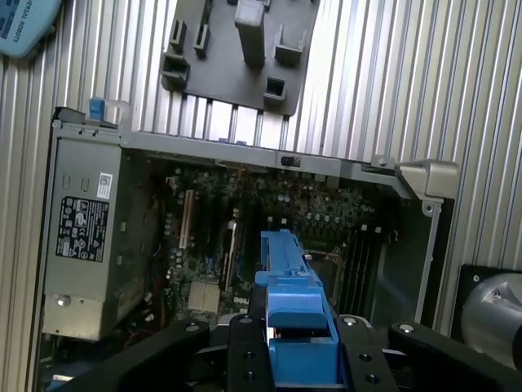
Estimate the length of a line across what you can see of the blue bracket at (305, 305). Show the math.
True size ≈ 2.2 cm
Endpoints: (267, 313), (327, 302)
Apparent size = √((327 − 267)² + (313 − 302)²) = 61 px
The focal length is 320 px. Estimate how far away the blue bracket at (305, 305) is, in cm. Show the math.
Depth = focal length × true size ÷ apparent size = 320 × 2.2 ÷ 61 = 11.5 cm
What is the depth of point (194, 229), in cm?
48.2
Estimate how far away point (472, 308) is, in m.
0.488
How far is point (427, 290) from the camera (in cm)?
36.1
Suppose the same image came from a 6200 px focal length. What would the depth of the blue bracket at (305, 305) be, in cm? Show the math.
Depth = focal length × true size ÷ apparent size = 6200 × 2.2 ÷ 61 = 223.6 cm
